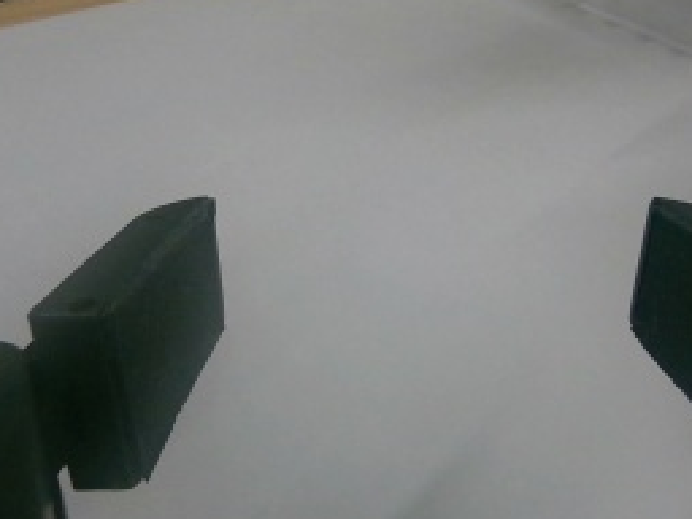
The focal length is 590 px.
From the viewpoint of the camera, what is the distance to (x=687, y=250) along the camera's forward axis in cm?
7.3

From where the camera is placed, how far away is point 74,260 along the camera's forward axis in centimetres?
20.6

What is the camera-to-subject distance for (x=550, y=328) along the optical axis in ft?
0.661

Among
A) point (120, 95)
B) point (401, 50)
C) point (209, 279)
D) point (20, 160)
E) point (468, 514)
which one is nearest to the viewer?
point (209, 279)

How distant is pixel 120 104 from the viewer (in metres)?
0.277

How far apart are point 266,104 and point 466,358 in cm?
16.5

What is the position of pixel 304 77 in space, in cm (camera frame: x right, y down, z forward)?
(-2.1, -9.6, 31.1)

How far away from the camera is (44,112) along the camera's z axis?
0.267 m

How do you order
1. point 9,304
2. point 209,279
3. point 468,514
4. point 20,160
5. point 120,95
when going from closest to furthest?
point 209,279
point 468,514
point 9,304
point 20,160
point 120,95

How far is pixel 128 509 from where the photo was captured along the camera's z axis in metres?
0.150

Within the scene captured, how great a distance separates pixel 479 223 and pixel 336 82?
121 millimetres

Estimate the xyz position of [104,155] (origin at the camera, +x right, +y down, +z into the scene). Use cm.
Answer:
(-9.9, -4.3, 24.9)

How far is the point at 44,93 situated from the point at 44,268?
0.115 metres

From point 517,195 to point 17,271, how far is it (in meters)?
0.194

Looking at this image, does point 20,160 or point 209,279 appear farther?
point 20,160

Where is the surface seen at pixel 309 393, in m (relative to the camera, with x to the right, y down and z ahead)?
(-0.010, 0.040, 0.177)

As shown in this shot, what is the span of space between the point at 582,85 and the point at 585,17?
10.9 centimetres

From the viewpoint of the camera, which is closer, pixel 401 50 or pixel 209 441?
pixel 209 441

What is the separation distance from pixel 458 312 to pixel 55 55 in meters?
0.241

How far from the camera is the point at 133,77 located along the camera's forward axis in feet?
0.966

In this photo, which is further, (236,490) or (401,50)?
(401,50)

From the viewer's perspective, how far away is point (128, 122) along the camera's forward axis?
0.266 meters

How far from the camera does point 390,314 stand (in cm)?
20.1
